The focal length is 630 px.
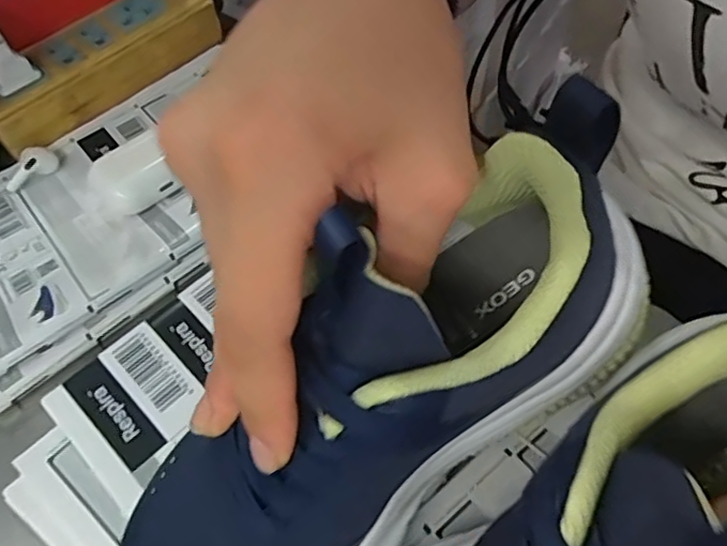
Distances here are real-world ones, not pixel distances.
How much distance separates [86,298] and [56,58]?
0.174m

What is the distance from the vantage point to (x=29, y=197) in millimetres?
344

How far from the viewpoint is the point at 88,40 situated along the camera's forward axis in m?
0.379

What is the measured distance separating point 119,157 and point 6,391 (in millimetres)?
130

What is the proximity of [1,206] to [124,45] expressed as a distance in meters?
0.119

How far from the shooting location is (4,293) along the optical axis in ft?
0.990

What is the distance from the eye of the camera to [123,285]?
29.0 cm

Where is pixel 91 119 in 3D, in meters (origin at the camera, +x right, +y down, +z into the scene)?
(-0.166, -0.094, 0.377)

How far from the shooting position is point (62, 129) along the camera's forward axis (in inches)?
14.47

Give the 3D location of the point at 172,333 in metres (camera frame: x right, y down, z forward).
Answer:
(-0.086, 0.027, 0.282)

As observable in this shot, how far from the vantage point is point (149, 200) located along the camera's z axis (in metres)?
0.323

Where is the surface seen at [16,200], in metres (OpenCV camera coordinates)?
(-0.194, -0.040, 0.345)

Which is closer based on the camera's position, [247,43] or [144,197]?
[247,43]

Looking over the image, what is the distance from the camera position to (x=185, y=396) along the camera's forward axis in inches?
10.67

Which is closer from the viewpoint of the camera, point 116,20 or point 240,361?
point 240,361

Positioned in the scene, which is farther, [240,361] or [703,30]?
[703,30]

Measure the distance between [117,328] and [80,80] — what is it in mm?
162

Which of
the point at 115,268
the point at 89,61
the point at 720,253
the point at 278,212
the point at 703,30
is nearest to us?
the point at 278,212

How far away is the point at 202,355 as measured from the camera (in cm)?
28.0

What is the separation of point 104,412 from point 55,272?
0.083 metres

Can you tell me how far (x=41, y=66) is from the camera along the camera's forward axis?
361mm

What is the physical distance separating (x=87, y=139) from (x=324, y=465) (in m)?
0.290

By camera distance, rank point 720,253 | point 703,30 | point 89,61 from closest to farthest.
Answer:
point 703,30
point 720,253
point 89,61
